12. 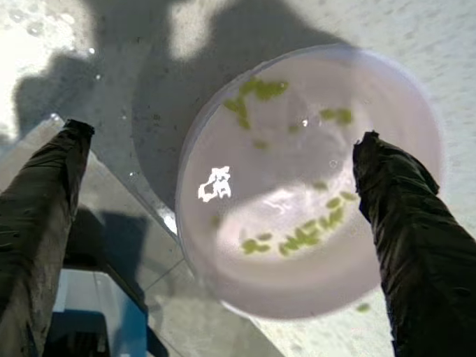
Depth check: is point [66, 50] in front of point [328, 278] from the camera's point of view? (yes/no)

Yes.

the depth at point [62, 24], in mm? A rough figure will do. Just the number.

184

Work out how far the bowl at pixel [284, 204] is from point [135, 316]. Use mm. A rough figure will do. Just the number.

799

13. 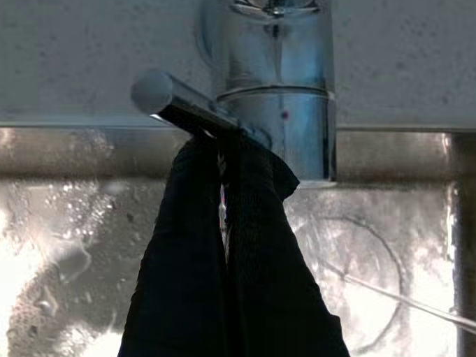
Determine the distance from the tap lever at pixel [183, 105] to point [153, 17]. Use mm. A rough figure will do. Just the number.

143

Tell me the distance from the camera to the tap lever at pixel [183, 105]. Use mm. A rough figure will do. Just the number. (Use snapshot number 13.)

116

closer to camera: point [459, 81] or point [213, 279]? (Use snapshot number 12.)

point [213, 279]

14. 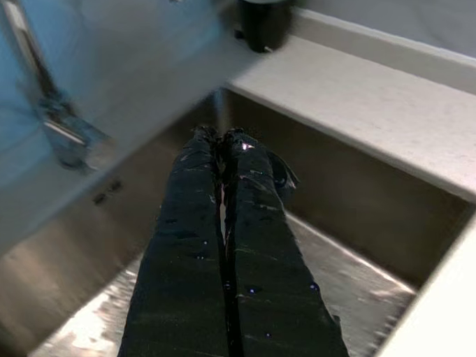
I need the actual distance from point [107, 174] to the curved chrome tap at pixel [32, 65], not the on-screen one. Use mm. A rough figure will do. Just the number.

184

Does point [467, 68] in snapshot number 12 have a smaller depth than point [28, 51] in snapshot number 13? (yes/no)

No.

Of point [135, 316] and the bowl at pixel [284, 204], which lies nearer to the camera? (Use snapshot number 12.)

bowl at pixel [284, 204]

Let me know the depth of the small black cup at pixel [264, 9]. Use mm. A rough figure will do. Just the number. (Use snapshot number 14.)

695

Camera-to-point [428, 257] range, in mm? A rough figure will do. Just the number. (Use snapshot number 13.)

465

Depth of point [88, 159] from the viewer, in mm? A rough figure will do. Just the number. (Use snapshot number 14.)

562

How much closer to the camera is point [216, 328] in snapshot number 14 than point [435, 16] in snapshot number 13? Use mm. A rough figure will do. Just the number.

184

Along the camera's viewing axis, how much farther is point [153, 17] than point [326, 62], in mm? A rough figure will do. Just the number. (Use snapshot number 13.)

65

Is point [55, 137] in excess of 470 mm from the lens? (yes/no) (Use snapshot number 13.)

No.

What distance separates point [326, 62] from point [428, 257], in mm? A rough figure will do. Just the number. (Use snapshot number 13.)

348

